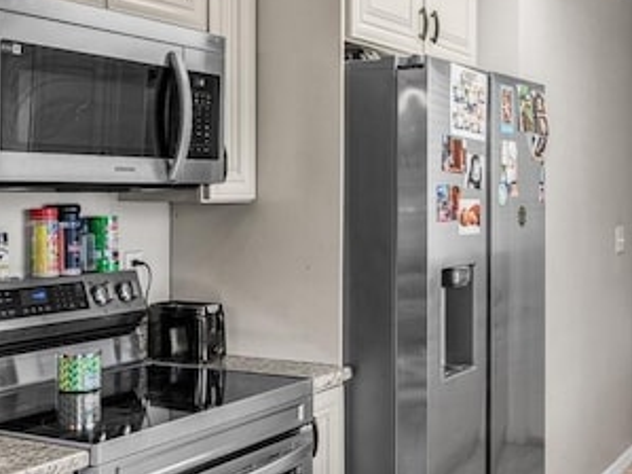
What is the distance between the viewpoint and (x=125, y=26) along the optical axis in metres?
2.35

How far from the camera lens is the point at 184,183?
100 inches

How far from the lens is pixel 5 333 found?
2.44 meters

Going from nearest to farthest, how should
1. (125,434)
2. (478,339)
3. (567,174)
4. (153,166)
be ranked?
(125,434) < (153,166) < (478,339) < (567,174)

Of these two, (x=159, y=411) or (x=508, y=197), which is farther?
(x=508, y=197)

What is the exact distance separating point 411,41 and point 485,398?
1126 mm

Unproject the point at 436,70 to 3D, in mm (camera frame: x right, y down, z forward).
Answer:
(334, -460, 2669)

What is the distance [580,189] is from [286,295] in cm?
180

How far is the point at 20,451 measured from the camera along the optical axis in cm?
192

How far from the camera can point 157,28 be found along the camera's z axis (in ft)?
7.97

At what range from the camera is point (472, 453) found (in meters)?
2.92

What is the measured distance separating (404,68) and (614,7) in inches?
90.2

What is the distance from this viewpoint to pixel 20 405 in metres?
2.32

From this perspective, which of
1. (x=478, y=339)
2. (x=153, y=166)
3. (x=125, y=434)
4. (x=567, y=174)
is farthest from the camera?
(x=567, y=174)

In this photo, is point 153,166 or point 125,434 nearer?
point 125,434

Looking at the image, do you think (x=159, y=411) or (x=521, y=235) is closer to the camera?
(x=159, y=411)

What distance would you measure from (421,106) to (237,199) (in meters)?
0.58

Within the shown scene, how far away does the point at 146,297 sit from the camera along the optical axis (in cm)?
297

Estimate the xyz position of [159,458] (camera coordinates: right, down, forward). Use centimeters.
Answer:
(-32, 45, 208)

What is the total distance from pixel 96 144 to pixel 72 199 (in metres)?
0.50

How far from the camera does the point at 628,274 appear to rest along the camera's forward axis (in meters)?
4.83

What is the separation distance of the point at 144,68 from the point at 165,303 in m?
0.75

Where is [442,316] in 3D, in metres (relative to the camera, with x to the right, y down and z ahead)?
(0.36, 0.23, 2.76)
